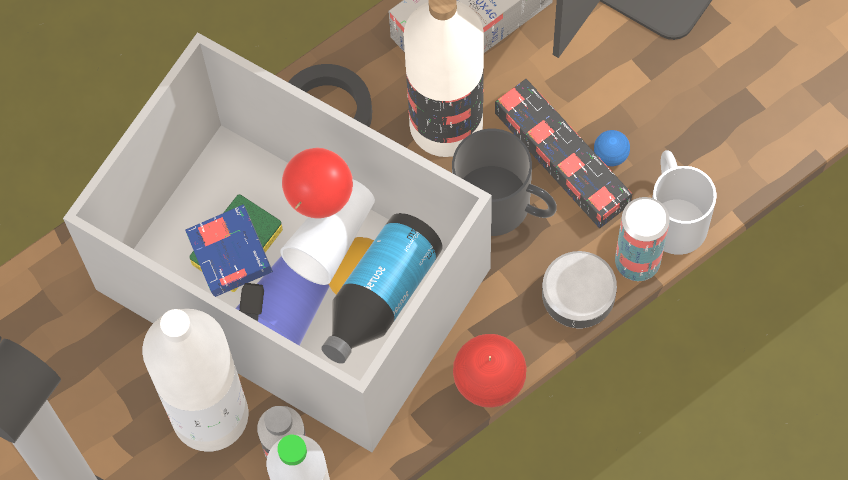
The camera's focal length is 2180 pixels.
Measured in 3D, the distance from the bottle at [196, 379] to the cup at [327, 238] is 0.24 meters.
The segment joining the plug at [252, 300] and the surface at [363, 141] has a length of 0.22 meters.
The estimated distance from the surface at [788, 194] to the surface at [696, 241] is 0.14 meters.
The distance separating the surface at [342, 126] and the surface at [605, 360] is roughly 0.89 meters.
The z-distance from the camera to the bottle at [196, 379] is 2.25 meters.
